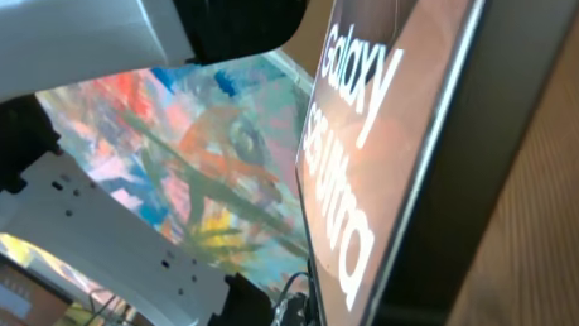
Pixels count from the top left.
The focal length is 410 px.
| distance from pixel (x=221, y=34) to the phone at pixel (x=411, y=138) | 0.180 m |
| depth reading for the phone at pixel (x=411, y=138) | 0.037 m |
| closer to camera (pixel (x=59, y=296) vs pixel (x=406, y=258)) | pixel (x=406, y=258) |
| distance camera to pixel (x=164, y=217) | 1.313 m |
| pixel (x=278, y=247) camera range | 1.260 m |
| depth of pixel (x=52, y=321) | 1.590 m |
